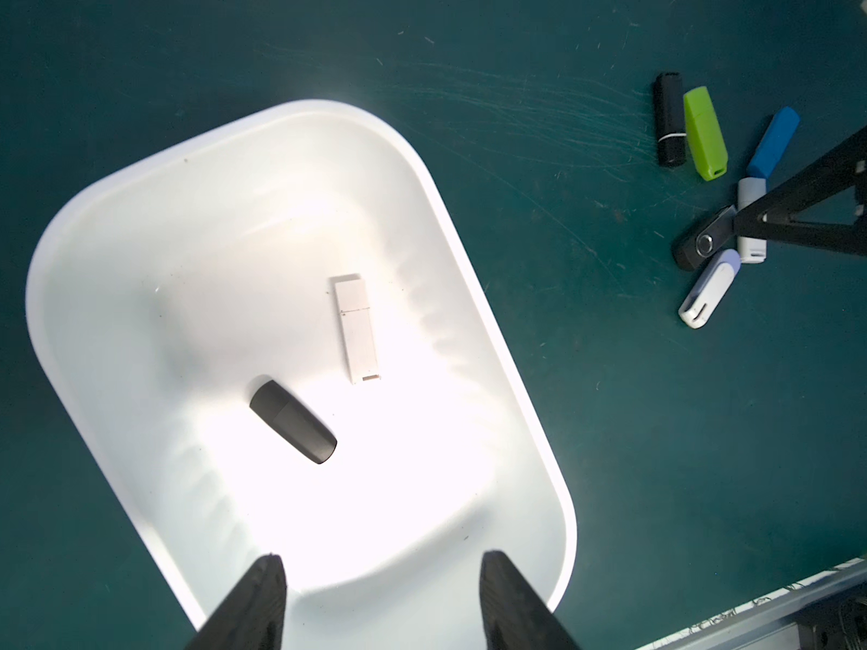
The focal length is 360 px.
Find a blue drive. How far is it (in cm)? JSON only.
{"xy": [787, 118], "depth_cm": 26.6}
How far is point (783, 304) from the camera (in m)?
0.28
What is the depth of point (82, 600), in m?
0.19
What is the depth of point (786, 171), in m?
0.28
